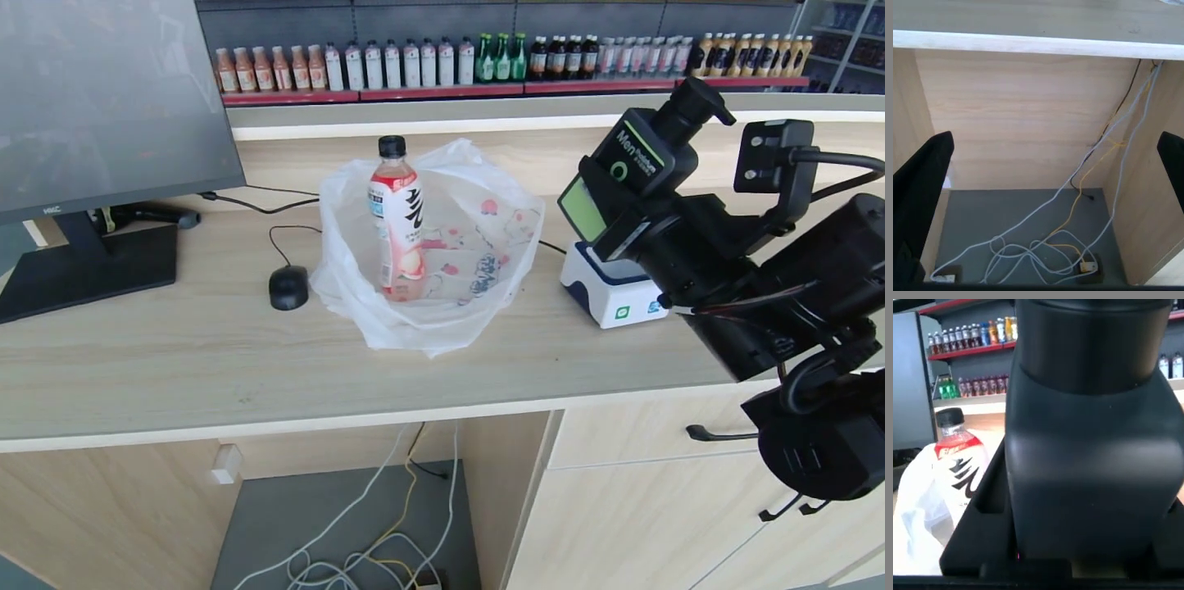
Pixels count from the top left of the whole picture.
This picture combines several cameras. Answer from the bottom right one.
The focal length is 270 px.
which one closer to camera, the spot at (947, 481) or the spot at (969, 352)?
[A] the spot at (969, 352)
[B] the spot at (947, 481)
B
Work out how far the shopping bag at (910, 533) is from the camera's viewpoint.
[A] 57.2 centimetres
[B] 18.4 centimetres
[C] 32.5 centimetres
C
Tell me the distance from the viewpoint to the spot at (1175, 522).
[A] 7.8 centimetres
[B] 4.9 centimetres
A
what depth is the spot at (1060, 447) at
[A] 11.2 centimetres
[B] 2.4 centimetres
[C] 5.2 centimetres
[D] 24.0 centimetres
C
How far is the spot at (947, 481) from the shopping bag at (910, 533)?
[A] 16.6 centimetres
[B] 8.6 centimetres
B
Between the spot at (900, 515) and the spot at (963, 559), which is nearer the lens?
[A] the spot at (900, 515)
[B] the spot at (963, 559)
B
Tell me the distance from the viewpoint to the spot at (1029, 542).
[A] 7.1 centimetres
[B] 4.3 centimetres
A
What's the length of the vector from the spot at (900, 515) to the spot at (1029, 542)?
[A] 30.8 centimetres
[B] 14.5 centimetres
A
